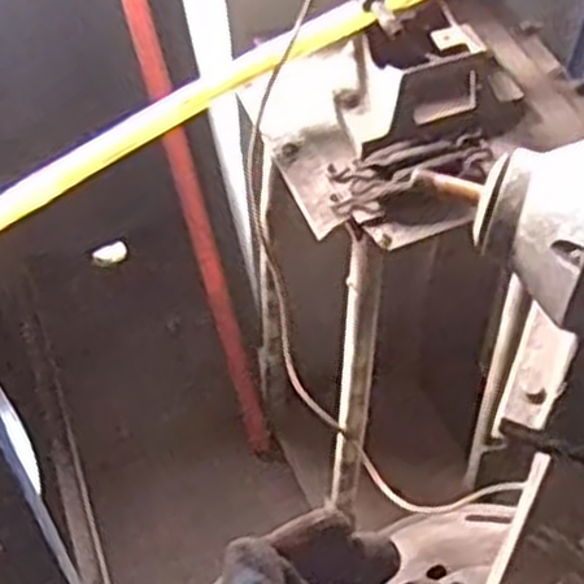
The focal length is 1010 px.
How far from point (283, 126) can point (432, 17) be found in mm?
189

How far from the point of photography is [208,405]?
1.79 metres

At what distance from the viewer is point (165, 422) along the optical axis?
175.4 centimetres

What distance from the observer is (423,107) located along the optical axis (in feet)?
3.35

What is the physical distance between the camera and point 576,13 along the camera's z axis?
49.84 inches

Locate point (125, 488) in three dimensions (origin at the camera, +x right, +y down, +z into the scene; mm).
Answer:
(-282, 332, 1679)

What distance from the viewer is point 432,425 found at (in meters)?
1.76

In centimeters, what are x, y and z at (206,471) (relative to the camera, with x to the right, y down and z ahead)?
(-14.9, 31.4, 174.3)

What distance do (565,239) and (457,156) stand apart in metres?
0.45

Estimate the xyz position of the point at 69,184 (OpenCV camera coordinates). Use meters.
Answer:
(-0.239, -0.114, 1.072)

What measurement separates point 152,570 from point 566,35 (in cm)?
101.8

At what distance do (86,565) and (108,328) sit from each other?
1.492ft

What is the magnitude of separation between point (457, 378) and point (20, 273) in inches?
30.73

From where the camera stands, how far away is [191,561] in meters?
1.65

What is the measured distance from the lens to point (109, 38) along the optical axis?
5.412 ft

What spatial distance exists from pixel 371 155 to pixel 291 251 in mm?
322

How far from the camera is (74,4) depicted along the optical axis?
1613 mm

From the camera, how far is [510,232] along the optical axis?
0.61 meters
